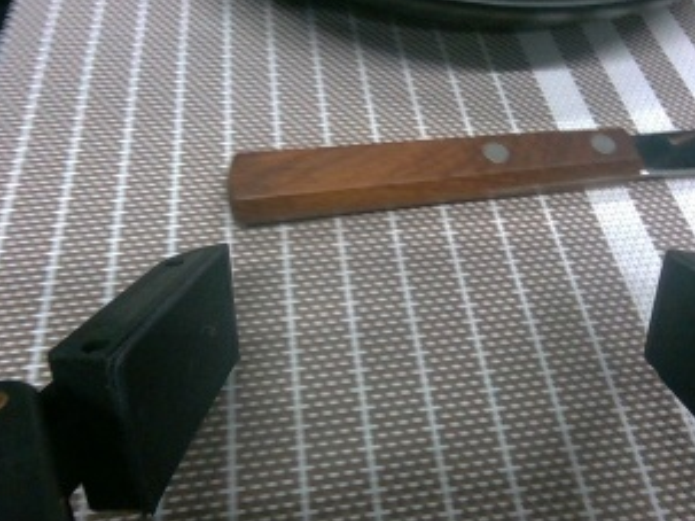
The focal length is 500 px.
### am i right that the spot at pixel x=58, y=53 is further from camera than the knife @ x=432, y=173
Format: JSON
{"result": true}

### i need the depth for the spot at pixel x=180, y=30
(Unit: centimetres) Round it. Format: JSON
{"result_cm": 15}

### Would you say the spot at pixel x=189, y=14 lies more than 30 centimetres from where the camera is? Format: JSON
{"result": false}

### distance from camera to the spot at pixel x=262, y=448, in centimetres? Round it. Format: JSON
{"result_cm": 10}

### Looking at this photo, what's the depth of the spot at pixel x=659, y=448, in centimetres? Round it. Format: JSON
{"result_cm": 9}

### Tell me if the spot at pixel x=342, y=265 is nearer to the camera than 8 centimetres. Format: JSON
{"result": false}

